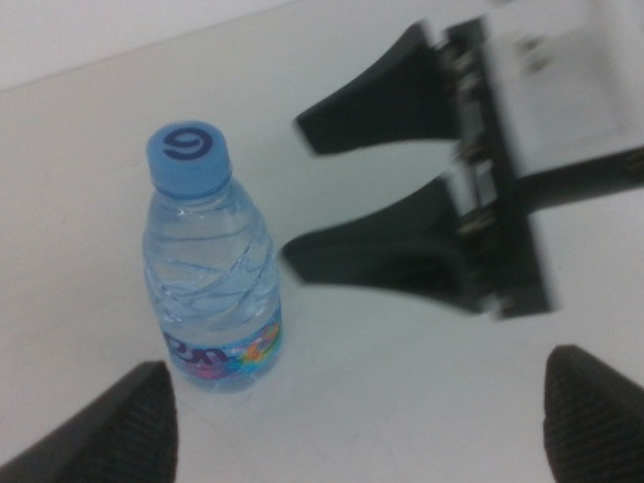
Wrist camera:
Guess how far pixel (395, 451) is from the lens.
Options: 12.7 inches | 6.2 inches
12.7 inches
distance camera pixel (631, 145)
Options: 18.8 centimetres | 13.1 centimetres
18.8 centimetres
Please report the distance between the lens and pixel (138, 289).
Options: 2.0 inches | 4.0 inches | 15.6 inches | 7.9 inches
15.6 inches
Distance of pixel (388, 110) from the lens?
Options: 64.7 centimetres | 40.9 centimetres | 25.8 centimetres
25.8 centimetres
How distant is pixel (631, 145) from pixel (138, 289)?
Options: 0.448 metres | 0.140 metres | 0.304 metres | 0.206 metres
0.304 metres
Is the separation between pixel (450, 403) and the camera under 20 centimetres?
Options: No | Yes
No
